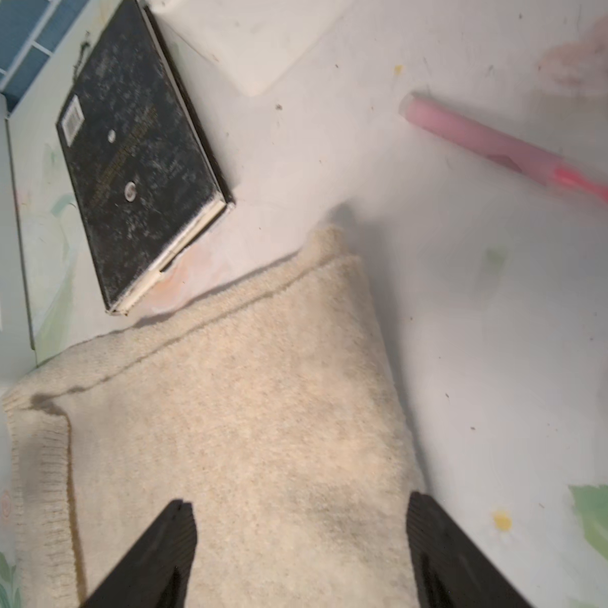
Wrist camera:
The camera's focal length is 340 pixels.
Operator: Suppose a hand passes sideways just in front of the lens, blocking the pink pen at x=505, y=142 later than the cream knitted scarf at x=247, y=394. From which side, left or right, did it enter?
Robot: Left.
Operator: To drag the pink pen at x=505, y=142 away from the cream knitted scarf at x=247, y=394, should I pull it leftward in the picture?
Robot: No.
